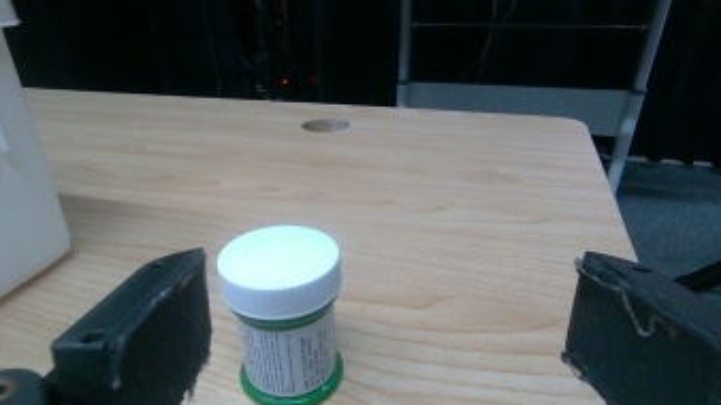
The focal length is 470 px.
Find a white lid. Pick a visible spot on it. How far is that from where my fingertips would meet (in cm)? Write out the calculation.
Where the fingertips would meet: pixel (379, 282), depth ~ 11.2 cm
White lid: pixel (278, 261), depth ~ 15.1 cm
Ahead = object depth - fingertip depth = 15.1 - 11.2 = 3.9 cm
Right of the fingertips ~ -3.0 cm
Down from the fingertips ~ -0.5 cm
Total distance = sqrt(ahead**2 + right**2 + down**2) = sqrt(3.9**2 + (-3.0)**2 + (-0.5)**2) = 4.9 cm
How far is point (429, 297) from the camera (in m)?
0.22
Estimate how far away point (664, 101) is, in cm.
194.3
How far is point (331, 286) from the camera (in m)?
0.15
